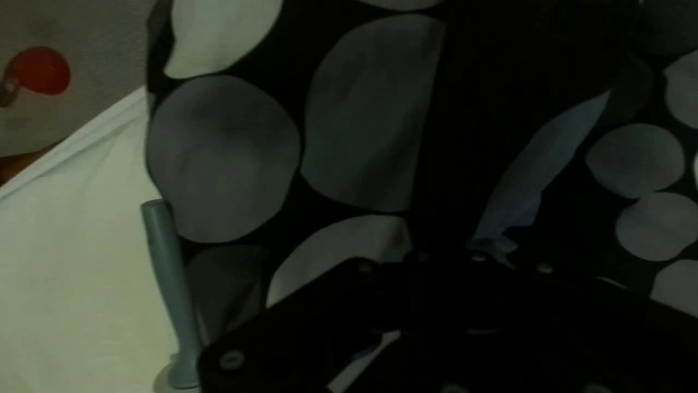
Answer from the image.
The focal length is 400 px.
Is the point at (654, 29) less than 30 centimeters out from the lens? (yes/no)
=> Yes
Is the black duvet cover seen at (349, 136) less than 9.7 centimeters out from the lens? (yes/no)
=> No
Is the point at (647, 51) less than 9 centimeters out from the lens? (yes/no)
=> No
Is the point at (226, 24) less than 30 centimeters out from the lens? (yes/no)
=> Yes
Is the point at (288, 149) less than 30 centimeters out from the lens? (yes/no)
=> Yes
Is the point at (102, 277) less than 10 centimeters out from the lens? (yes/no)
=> No
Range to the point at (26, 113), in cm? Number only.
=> 106.2
